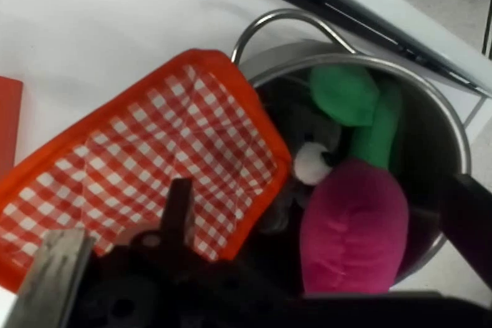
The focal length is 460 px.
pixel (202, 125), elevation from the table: 0.073 meters
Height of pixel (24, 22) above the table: 0.000 meters
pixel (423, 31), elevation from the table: 0.056 meters
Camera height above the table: 0.228 meters
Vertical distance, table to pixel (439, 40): 0.055 meters
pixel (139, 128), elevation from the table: 0.085 meters
